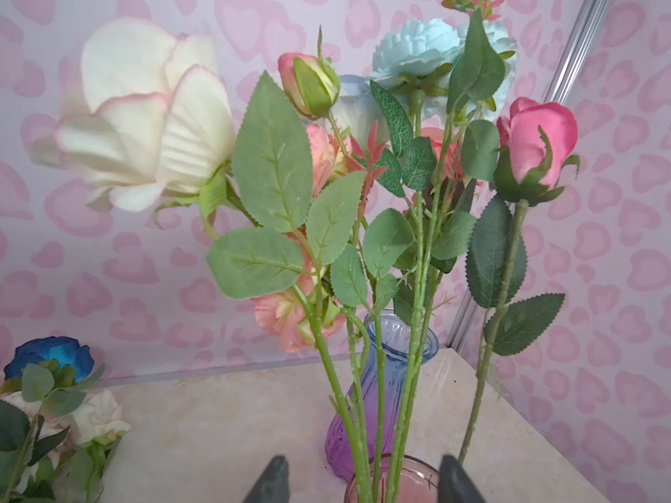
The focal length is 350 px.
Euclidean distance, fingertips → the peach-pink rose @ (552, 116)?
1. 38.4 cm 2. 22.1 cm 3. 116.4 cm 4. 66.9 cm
2

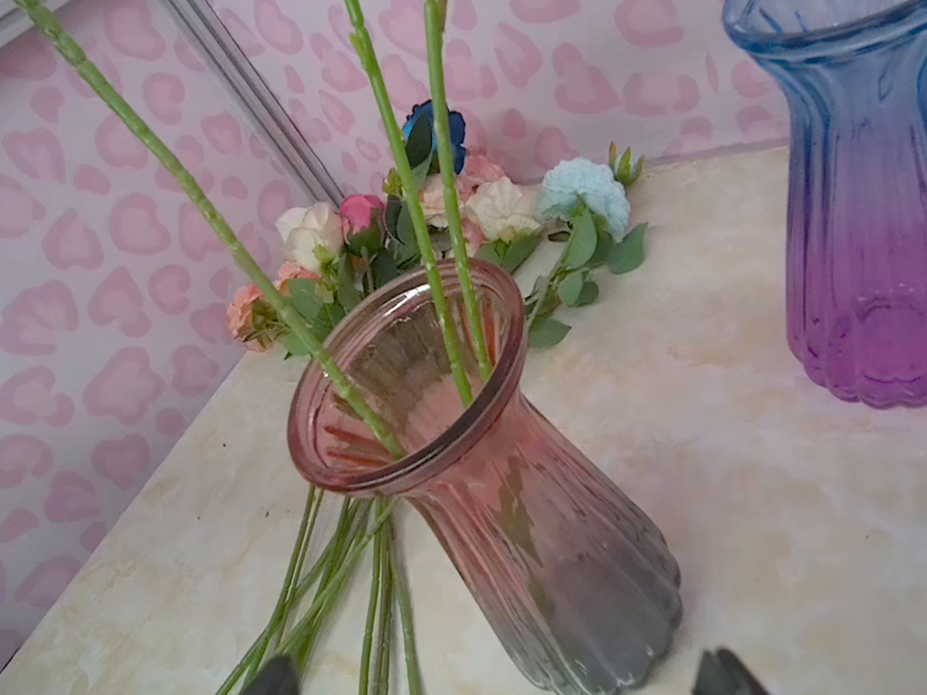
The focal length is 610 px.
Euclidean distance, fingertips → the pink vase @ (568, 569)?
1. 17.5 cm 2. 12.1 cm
1

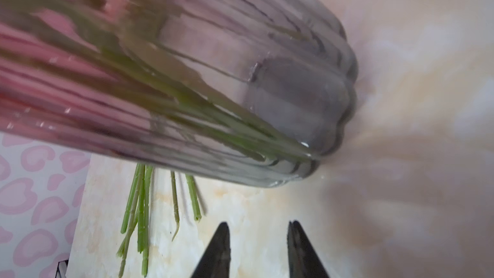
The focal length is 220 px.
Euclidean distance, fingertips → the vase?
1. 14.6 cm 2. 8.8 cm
2

